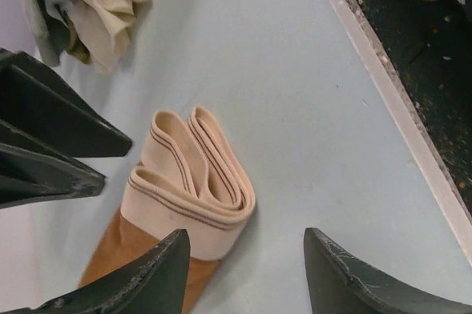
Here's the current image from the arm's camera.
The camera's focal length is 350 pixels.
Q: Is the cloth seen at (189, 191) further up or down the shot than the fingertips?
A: up
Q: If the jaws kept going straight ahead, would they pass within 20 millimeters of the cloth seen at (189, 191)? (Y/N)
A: N
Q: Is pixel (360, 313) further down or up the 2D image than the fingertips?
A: down
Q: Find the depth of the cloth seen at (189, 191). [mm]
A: 176 millimeters
